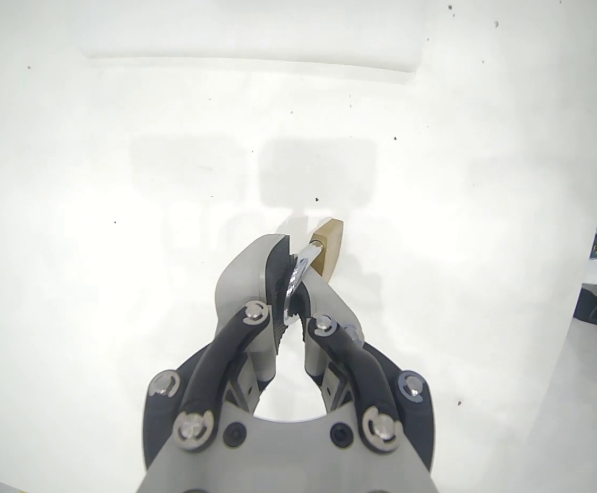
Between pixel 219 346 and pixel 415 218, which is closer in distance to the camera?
pixel 219 346

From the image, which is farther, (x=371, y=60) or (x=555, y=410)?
(x=555, y=410)

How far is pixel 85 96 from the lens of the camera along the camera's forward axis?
158mm

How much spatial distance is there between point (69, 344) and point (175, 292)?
0.118 m

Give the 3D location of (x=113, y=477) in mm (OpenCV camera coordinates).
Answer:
(-197, 245, 234)

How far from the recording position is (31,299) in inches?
7.61

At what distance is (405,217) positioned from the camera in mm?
163

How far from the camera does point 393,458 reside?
0.199 feet

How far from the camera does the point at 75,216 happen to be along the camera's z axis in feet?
0.576

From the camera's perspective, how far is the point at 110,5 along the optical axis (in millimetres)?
145

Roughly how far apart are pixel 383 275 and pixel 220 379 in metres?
0.132

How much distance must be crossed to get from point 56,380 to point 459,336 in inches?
13.71

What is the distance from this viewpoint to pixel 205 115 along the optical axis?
15.6 cm

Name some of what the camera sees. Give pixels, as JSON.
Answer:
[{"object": "small brass padlock", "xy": [329, 246]}]

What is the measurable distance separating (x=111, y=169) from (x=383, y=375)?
20.0 centimetres

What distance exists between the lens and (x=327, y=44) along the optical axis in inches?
5.69

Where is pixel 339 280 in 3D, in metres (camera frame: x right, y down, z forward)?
(0.028, 0.024, 0.175)

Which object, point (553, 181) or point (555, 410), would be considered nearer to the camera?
point (553, 181)
